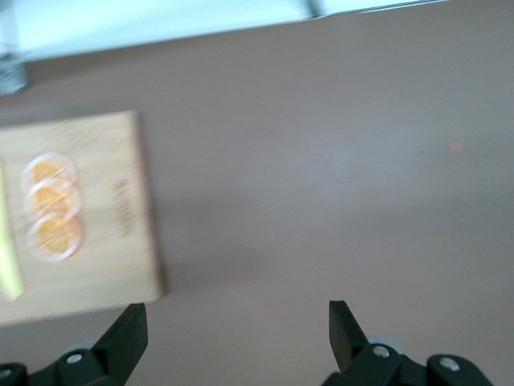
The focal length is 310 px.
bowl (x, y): can't see any bowl
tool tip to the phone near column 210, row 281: no phone in view
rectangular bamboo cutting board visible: yes
